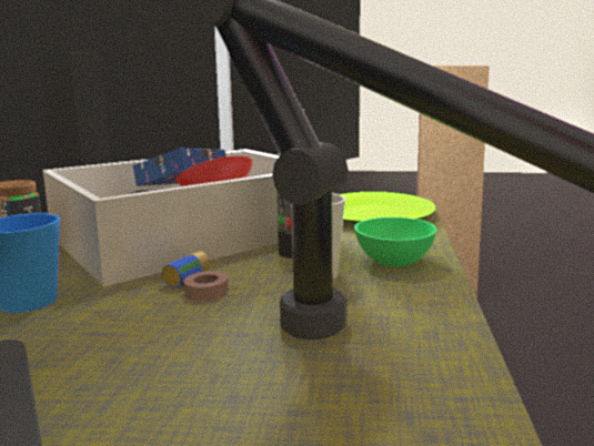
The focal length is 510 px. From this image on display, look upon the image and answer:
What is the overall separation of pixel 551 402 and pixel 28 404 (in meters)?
1.506

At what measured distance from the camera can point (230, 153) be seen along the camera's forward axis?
1.127m

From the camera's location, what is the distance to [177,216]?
773 mm

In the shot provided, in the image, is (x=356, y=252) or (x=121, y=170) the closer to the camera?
(x=356, y=252)

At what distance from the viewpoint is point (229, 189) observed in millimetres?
813

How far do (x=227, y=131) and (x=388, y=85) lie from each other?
2.160 metres

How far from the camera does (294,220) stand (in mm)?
552

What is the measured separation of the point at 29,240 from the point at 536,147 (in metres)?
0.569

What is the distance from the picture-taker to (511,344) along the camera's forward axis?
6.074 feet

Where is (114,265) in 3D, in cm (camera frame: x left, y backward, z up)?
(24.7, -73.7, -5.6)

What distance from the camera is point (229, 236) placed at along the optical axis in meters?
0.832

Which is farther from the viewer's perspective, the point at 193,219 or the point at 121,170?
the point at 121,170

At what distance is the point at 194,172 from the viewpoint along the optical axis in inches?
34.29

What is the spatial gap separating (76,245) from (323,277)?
451 millimetres

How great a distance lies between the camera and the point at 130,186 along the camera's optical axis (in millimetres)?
1020

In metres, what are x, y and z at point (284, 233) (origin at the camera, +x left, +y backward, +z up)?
(0.018, -0.807, -0.015)
